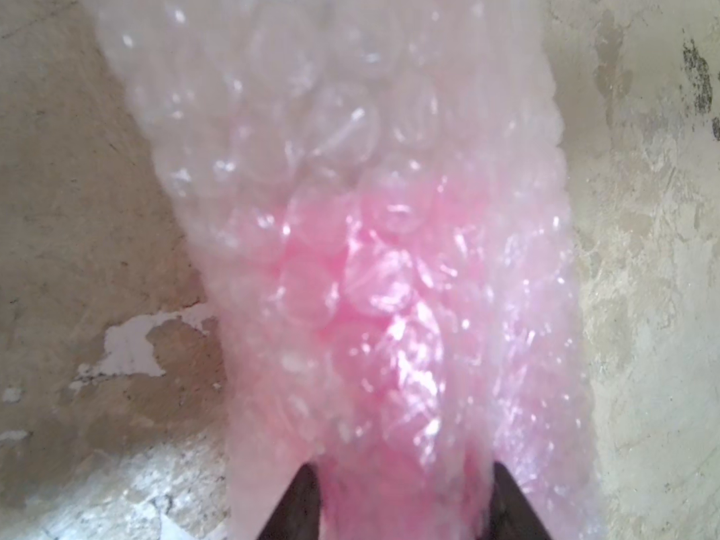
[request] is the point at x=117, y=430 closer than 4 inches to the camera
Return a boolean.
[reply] False
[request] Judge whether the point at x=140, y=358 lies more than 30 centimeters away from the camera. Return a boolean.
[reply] False
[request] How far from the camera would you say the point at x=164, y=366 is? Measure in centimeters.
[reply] 13.8
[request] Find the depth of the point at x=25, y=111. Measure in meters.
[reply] 0.123
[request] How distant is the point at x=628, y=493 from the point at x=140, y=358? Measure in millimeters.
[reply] 267
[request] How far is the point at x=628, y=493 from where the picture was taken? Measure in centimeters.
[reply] 25.6
